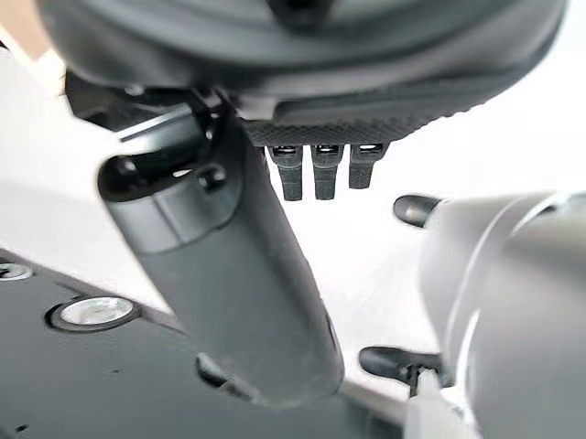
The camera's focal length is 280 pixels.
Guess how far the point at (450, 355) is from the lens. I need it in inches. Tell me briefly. Roughly 5.9 inches.
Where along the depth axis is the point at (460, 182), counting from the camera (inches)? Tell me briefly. I'd estimate 19.5 inches.
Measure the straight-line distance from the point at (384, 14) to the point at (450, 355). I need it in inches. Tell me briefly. 6.5 inches
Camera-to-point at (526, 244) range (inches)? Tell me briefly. 5.7 inches, roughly.
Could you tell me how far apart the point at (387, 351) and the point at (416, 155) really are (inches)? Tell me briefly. 15.5 inches or so.
